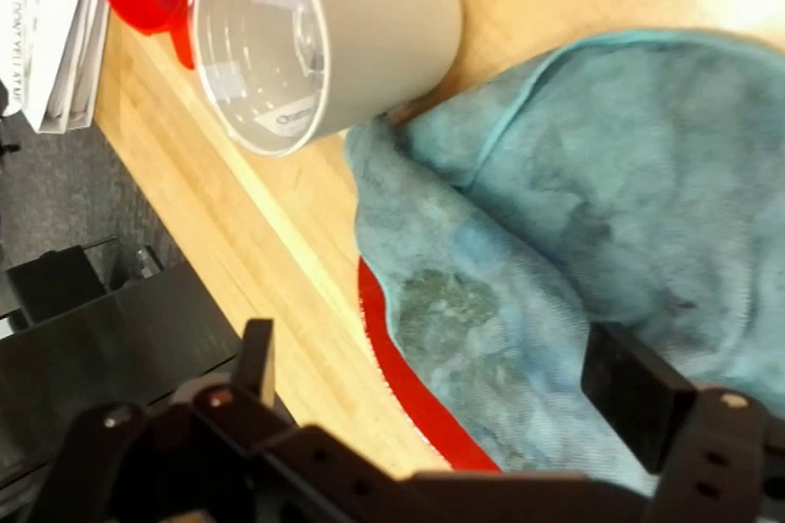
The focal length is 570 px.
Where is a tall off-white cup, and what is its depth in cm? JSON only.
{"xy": [310, 64], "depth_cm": 32.7}
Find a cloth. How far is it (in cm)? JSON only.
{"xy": [595, 194], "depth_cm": 27.3}
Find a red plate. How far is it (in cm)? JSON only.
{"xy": [430, 416], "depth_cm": 40.6}
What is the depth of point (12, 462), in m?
1.795
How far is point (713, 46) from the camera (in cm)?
22.8
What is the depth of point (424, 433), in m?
0.410
